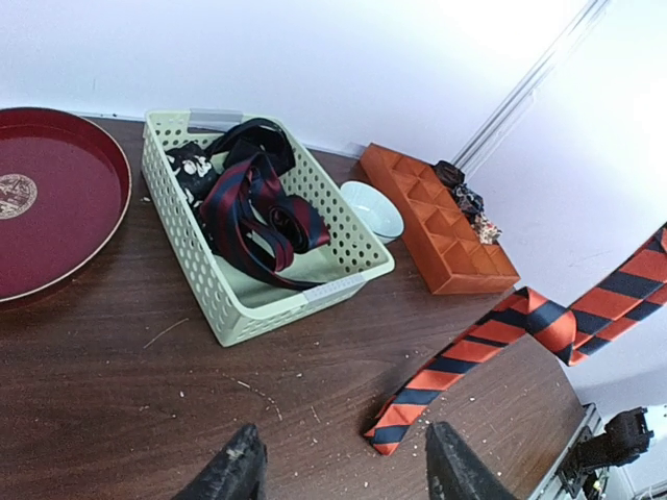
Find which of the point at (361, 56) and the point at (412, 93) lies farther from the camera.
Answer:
point at (412, 93)
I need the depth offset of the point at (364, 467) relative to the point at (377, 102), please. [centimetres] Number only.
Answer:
-35.3
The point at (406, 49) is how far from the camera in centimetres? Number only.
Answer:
57.9
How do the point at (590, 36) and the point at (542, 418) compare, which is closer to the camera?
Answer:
point at (542, 418)
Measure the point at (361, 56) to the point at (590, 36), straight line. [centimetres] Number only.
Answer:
62.3
